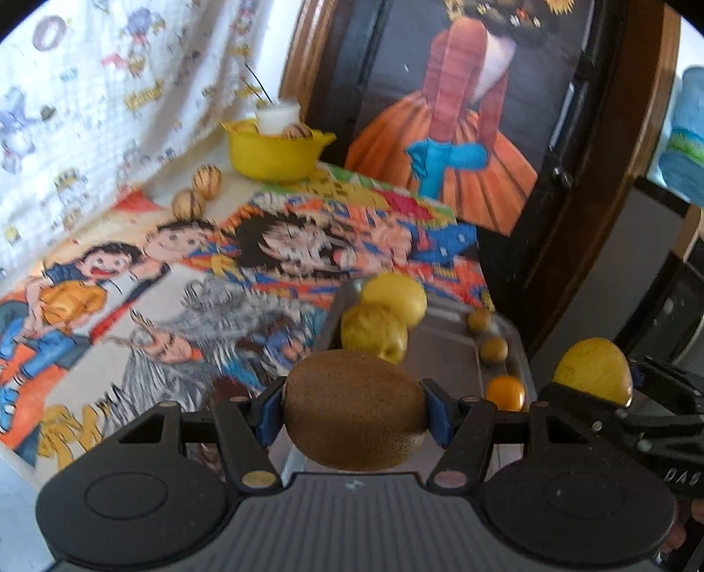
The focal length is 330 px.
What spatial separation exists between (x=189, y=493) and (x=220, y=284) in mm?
271

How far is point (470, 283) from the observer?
0.44 m

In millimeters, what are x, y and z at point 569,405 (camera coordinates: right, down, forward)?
(116, 54, 143)

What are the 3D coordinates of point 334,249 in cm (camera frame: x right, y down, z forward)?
(-2.7, -7.1, 41.6)

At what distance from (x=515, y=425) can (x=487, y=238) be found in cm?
106.2

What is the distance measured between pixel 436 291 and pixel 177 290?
0.29 metres

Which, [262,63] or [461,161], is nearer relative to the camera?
[262,63]

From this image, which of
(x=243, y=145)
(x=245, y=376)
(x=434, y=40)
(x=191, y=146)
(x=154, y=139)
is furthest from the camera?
(x=434, y=40)

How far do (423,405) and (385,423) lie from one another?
0.02 metres

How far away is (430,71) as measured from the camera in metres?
0.73

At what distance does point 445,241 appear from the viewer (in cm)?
49.0

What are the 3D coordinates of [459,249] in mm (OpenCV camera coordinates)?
(162, -86, 484)

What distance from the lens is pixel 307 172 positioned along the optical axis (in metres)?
0.58

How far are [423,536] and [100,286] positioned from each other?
0.34 metres

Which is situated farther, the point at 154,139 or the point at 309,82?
the point at 309,82

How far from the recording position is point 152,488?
49 mm

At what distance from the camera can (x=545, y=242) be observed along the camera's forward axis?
984 millimetres

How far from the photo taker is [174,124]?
0.37 meters

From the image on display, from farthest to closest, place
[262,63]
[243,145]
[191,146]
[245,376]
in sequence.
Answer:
[262,63]
[243,145]
[191,146]
[245,376]

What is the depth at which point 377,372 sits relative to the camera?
0.399 ft

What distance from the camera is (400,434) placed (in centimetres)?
11.1

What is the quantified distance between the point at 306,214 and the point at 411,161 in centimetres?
55.6

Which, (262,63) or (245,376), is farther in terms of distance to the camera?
(262,63)
